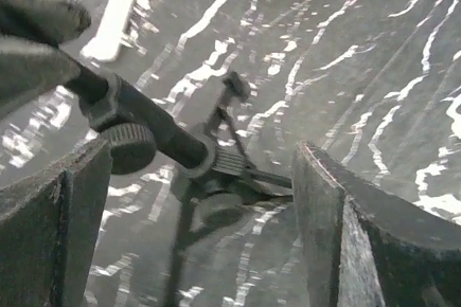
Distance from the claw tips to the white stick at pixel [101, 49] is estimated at 31.7 cm.
